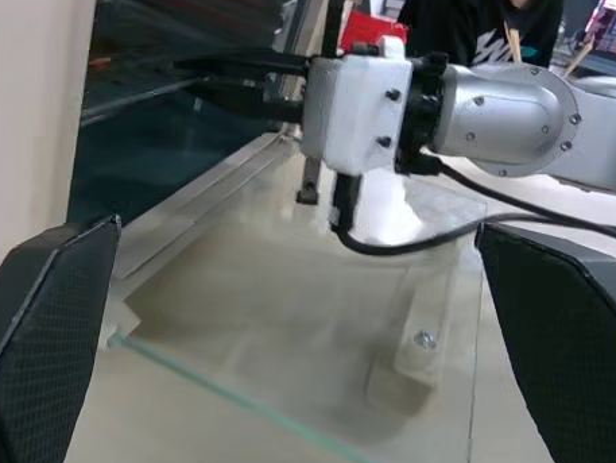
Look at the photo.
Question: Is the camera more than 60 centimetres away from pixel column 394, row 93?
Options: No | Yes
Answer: No

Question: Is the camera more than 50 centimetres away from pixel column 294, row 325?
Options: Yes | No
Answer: No

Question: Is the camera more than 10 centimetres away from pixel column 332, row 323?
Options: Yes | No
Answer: Yes

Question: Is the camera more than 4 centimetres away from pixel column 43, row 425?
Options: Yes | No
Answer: Yes

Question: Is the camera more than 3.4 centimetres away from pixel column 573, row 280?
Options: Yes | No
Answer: Yes

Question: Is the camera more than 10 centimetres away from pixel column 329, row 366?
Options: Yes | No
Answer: Yes

